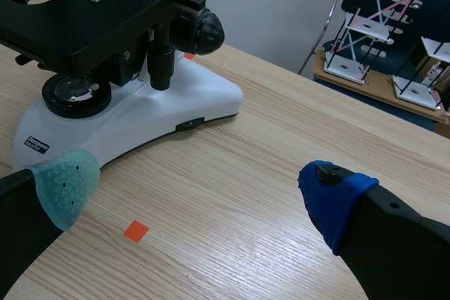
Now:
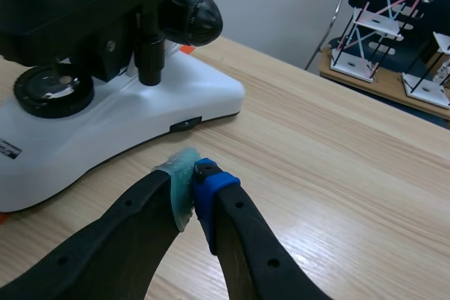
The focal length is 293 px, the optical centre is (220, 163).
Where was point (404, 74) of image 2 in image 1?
[394, 77]
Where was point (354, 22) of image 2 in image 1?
[346, 27]
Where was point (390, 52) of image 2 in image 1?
[380, 55]
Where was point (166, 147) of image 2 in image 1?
[172, 144]
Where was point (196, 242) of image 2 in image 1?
[201, 228]
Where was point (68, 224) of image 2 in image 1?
[87, 211]
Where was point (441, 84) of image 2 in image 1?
[429, 86]
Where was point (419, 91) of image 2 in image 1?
[408, 93]
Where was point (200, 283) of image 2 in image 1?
[204, 263]
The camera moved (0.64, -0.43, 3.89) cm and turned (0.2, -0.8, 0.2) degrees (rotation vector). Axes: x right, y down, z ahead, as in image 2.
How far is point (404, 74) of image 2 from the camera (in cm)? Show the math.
In image 1: (394, 77)
Lens distortion: small
Corrected for the turn = (394, 77) rotated by (-0.2, 0.8, -0.2) degrees = (399, 77)
Shift in x = 399 - 404 = -5 px, too small to triangulate
Estimated depth ≈ 108.5 cm
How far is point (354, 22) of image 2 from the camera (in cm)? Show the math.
In image 1: (346, 27)
Lens distortion: small
Corrected for the turn = (346, 27) rotated by (-0.2, 0.8, -0.2) degrees = (350, 27)
Shift in y = 27 - 22 = 5 px, too small to triangulate
Estimated depth ≈ 89.6 cm
